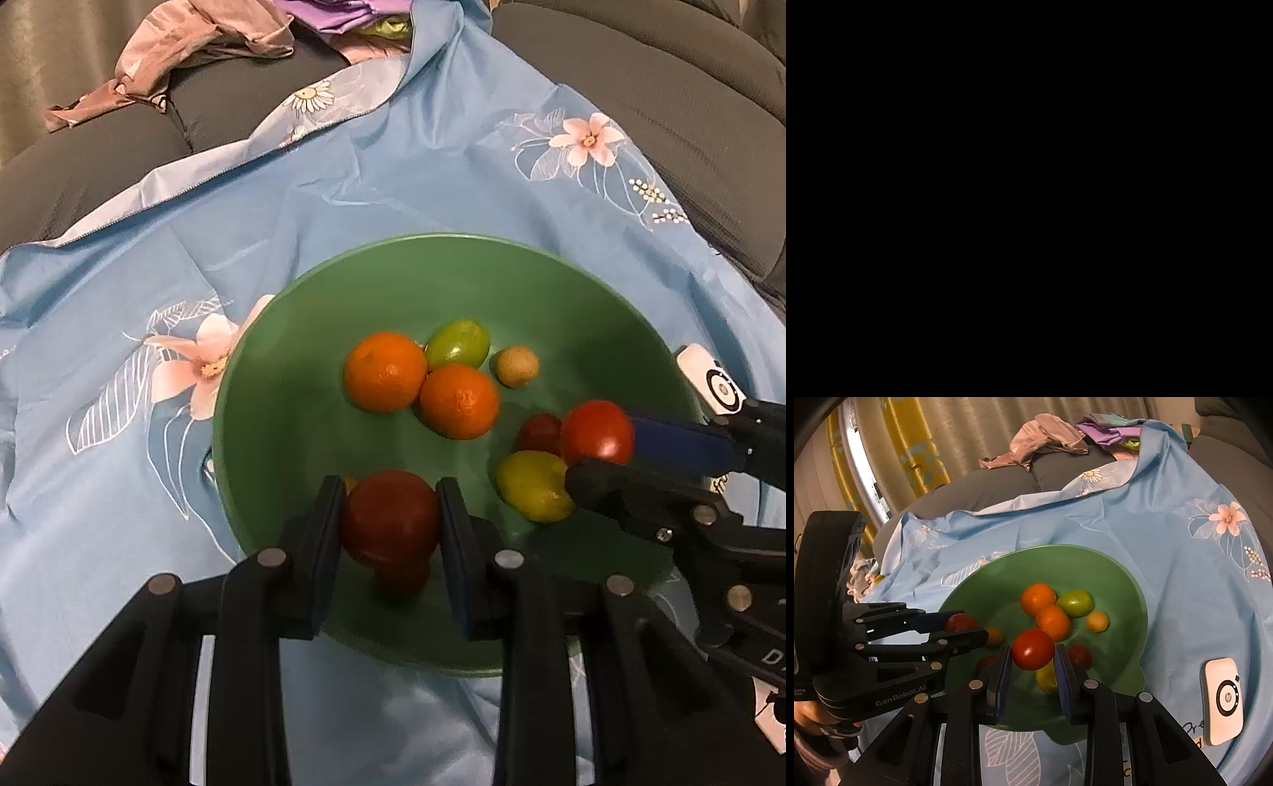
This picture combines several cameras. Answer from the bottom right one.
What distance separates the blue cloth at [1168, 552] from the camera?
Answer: around 10.3 inches
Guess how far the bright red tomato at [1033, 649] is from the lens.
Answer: around 4.4 inches
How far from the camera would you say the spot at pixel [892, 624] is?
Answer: around 4.9 inches
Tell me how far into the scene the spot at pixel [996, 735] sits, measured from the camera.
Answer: around 5.8 inches
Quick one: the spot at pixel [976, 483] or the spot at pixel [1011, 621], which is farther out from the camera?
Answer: the spot at pixel [976, 483]
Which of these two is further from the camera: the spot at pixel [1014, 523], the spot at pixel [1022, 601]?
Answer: the spot at pixel [1014, 523]
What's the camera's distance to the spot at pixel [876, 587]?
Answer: around 21.1 inches
